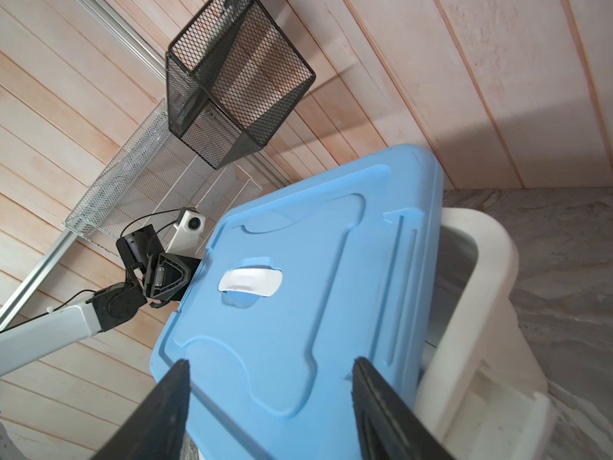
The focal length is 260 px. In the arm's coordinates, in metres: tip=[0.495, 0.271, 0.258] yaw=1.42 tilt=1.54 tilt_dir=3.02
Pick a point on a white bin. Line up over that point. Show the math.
White bin: at (485, 319)
Spot straight below the gripper: (352, 425)
Offset right in the picture ≈ 0.068 m
Offset up in the picture ≈ 0.020 m
Picture right, in the arm's axes = (cos(yaw), sin(yaw)) = (cos(1.42), sin(1.42)) = (0.150, 0.989)
Picture up, in the arm's axes = (-sin(yaw), cos(yaw)) = (-0.989, 0.150)
Move = offset right × picture right + offset up × picture up = 0.068 × (0.150, 0.989) + 0.020 × (-0.989, 0.150) = (-0.010, 0.070) m
New position = tip + move = (0.495, 0.271) + (-0.010, 0.070) = (0.485, 0.341) m
Length of the move = √((-0.010)² + 0.070²) = 0.071 m
Lined up already (within 0.02 m)? 0.071 ≥ 0.02, so no
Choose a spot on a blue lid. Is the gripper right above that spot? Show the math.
Blue lid: at (298, 278)
Spot straight below the gripper: (352, 425)
Offset right in the picture ≈ -0.010 m
Offset up in the picture ≈ 0.092 m
Picture right, in the arm's axes = (cos(yaw), sin(yaw)) = (cos(1.42), sin(1.42)) = (0.150, 0.989)
Picture up, in the arm's axes = (-sin(yaw), cos(yaw)) = (-0.989, 0.150)
Move = offset right × picture right + offset up × picture up = -0.010 × (0.150, 0.989) + 0.092 × (-0.989, 0.150) = (-0.092, 0.004) m
New position = tip + move = (0.495, 0.271) + (-0.092, 0.004) = (0.403, 0.275) m
Length of the move = √((-0.092)² + 0.004²) = 0.092 m
Lined up (within 0.02 m)? 0.092 ≥ 0.02, so no
